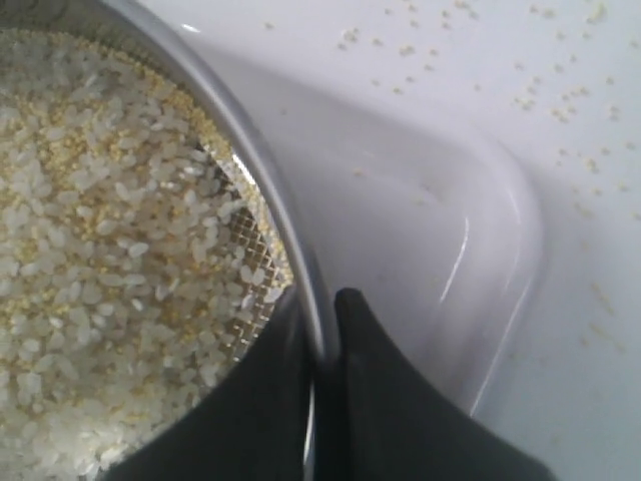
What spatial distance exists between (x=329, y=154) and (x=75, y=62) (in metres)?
0.072

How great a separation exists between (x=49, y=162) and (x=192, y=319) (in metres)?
0.056

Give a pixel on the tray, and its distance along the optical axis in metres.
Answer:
(451, 231), 0.132 metres

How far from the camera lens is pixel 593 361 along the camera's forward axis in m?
0.132

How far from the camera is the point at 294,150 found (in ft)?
0.450

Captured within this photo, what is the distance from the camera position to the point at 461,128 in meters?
0.135

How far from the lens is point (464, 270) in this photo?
0.131 m

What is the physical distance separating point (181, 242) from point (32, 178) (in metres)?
0.043

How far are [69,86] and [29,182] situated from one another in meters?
0.028

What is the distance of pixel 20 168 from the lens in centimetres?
13.1

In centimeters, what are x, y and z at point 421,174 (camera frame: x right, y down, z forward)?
(2.8, -1.2, 13.4)

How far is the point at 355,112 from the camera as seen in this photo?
0.137m

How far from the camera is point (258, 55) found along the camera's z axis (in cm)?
13.9

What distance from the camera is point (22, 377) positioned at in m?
0.128

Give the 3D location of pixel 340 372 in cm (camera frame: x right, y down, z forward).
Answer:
(0.4, 2.9, 9.4)
